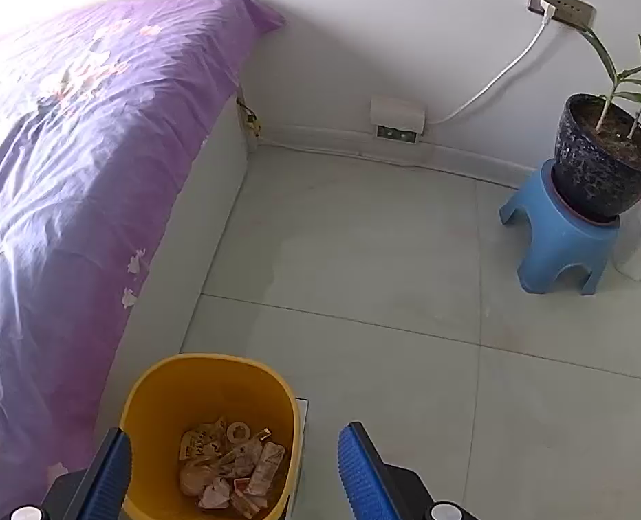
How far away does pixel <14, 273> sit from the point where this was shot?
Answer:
about 16.4 in
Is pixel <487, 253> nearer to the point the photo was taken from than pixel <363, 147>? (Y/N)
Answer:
Y
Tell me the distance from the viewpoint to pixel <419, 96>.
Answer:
about 40.5 in
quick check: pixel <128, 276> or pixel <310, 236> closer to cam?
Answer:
pixel <128, 276>
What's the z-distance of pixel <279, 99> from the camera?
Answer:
about 44.0 in
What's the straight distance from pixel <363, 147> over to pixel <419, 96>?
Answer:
about 9.5 in
